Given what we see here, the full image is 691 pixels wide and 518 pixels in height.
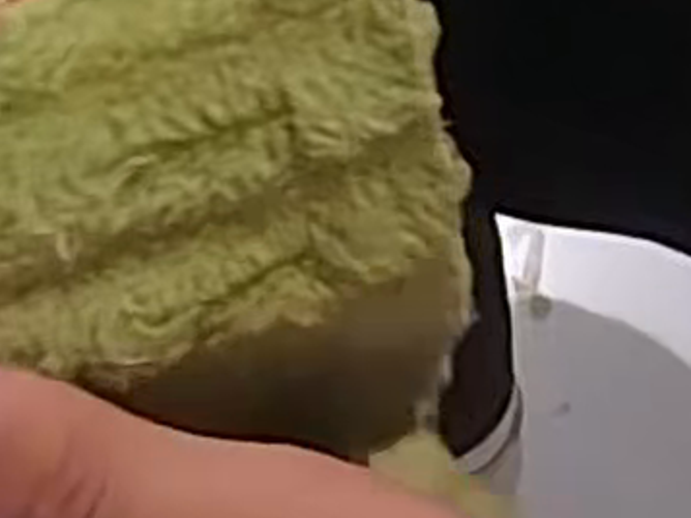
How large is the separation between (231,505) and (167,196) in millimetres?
38

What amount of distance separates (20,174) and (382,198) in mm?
46

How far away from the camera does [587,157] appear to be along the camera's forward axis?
0.419 metres

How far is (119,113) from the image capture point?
0.169 metres

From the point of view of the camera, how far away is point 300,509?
18.1 centimetres

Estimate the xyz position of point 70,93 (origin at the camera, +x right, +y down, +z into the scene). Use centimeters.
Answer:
(-3.2, -1.9, 16.8)

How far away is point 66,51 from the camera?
16.9 cm

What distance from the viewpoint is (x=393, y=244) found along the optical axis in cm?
18.8

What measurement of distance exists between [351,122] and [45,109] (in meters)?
0.037

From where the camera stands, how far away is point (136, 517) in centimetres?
17.1

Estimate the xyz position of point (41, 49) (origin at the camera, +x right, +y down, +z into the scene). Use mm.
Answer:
(-36, -25, 169)

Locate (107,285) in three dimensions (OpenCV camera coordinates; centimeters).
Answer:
(-2.9, 0.3, 17.6)

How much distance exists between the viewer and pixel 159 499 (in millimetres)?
173

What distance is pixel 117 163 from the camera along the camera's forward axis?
17.1 centimetres

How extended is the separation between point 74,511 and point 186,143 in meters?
0.045

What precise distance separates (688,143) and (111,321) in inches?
10.68

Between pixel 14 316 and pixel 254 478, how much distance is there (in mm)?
36

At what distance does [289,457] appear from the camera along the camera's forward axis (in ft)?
0.614
